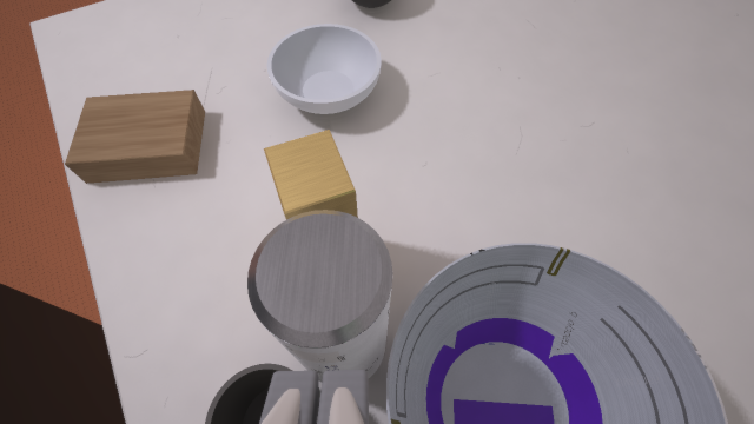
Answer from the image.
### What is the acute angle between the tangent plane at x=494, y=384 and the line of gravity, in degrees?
90°

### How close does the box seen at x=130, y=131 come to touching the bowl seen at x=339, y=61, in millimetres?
62 millimetres

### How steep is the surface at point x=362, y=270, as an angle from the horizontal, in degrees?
0°

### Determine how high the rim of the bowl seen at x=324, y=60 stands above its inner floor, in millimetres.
31 millimetres

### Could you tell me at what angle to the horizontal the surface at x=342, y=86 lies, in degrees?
0°

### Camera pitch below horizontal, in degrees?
61°

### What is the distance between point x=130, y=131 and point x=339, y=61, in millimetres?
184 millimetres

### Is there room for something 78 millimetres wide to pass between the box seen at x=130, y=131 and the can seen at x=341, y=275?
yes

